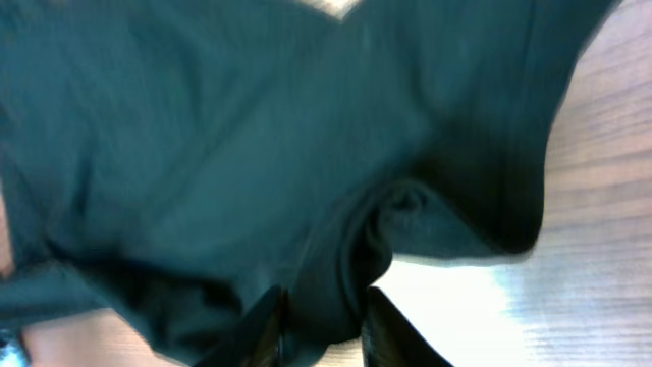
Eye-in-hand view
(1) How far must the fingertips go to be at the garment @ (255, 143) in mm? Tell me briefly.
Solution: Around 144 millimetres, I'd say.
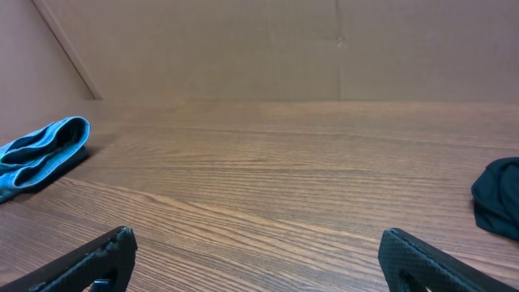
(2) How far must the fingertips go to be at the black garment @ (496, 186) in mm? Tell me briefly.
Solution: Around 320 millimetres, I'd say.
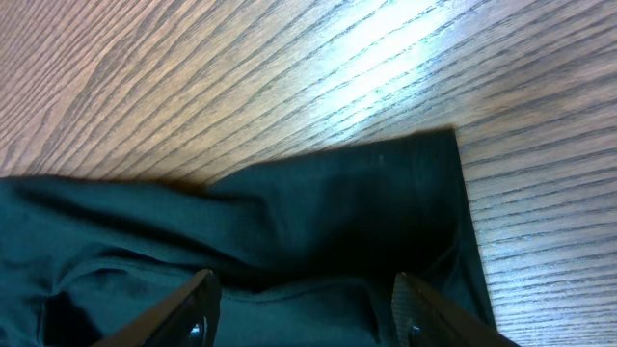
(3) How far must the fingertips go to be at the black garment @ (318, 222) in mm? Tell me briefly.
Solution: Around 83 millimetres, I'd say.
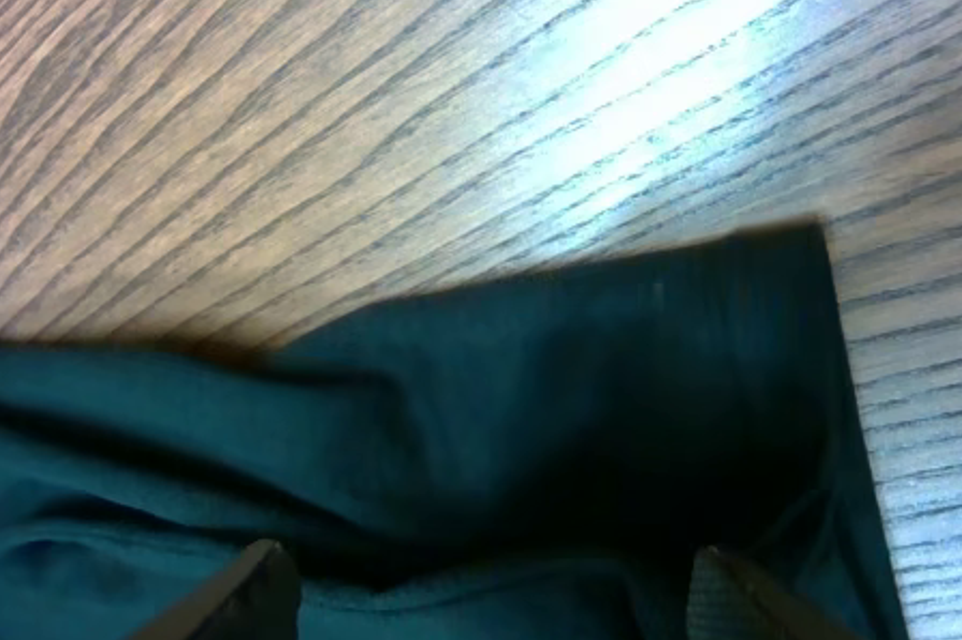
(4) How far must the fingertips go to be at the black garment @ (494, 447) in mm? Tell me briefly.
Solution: Around 87 millimetres, I'd say.
